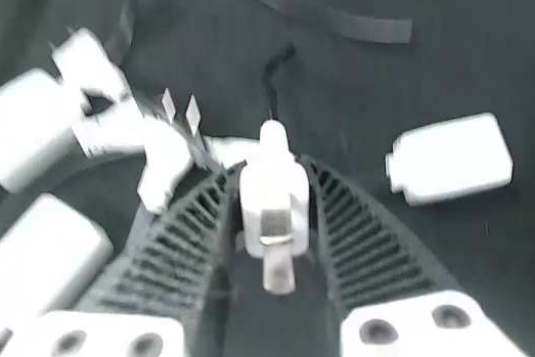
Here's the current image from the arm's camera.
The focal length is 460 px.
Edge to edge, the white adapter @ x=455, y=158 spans 3.5 cm.
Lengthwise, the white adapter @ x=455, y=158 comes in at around 5.6 cm.
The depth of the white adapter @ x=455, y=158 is 21.3 cm.
